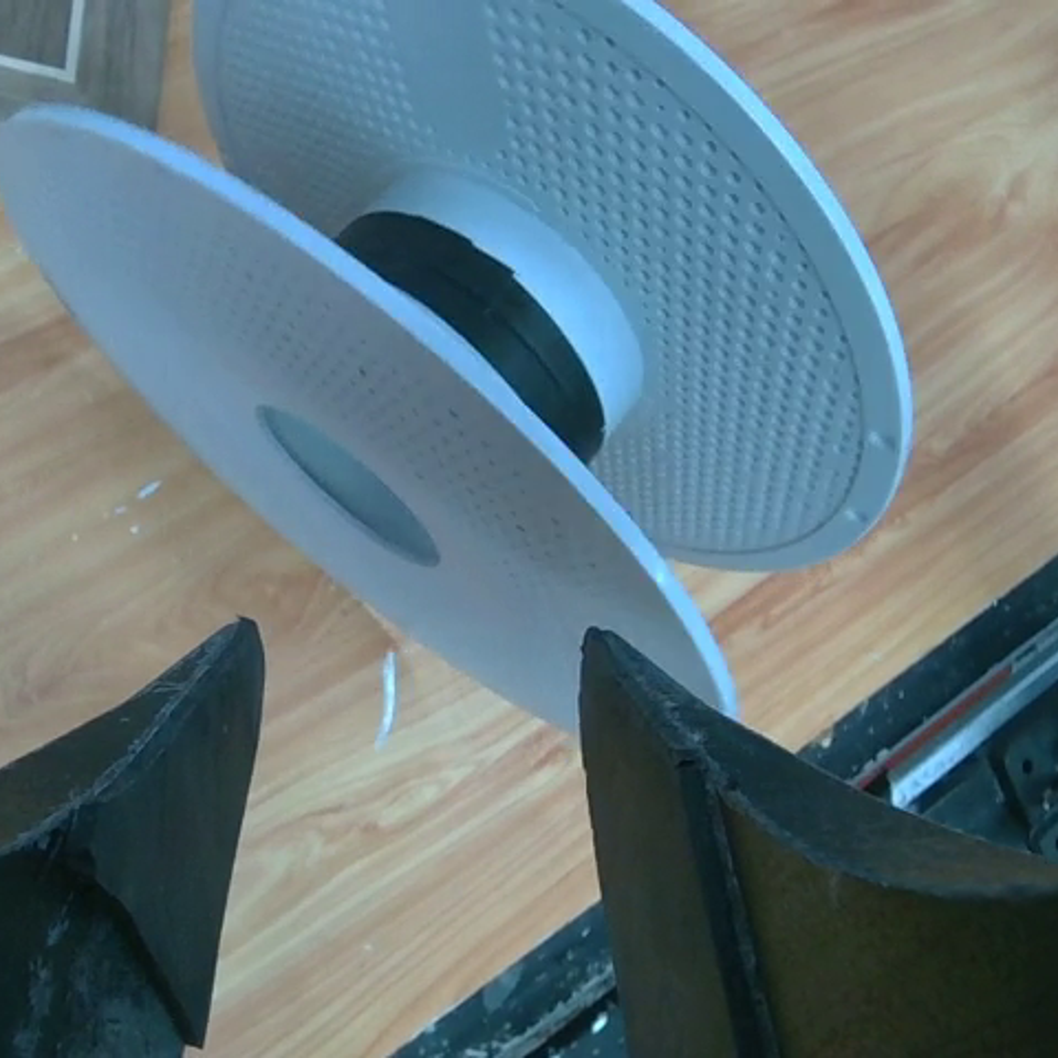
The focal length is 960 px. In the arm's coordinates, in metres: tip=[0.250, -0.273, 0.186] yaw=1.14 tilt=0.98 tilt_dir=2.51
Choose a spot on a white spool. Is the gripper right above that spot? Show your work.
White spool: pixel (710, 331)
Where the gripper would land: (264, 616)
Error right in the image ≈ 0.056 m
Error up in the image ≈ 0.056 m
Image right, in the arm's axes = (cos(yaw), sin(yaw)) = (cos(1.14), sin(1.14)) = (0.418, 0.909)
Image up, in the arm's axes = (-sin(yaw), cos(yaw)) = (-0.909, 0.418)
Move = error right × image right + error up × image up = 0.056 × (0.418, 0.909) + 0.056 × (-0.909, 0.418) = (-0.027, 0.074) m
Goal = tip + move = (0.250, -0.273) + (-0.027, 0.074) = (0.223, -0.199) m
Length of the move = √((-0.027)² + 0.074²) = 0.079 m
Lined up (within 0.02 m)? 0.079 ≥ 0.02, so no
